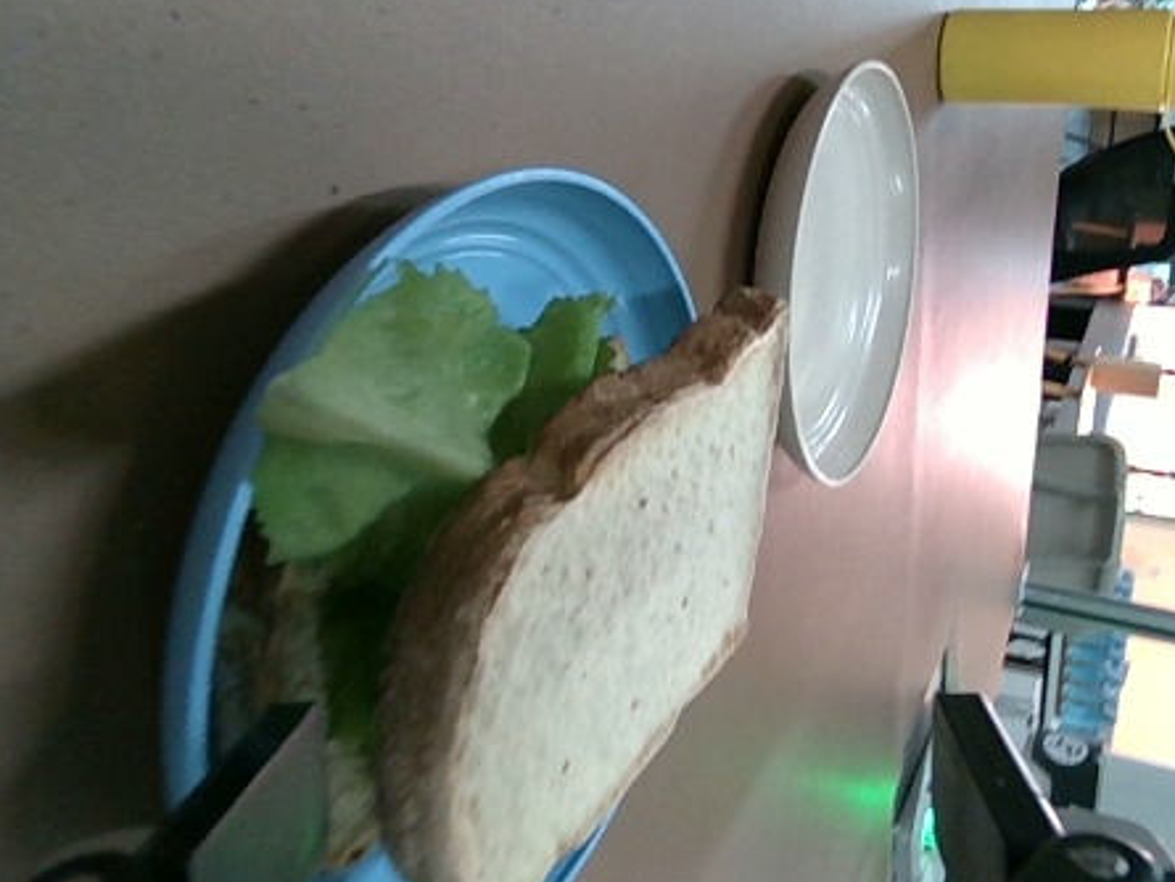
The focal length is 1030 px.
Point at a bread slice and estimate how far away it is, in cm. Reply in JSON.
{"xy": [576, 600], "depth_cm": 17.8}
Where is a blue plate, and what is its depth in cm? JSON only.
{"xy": [537, 236], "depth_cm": 27.1}
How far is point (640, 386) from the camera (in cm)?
20.4
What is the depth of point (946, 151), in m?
0.76
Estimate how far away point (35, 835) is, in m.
0.17
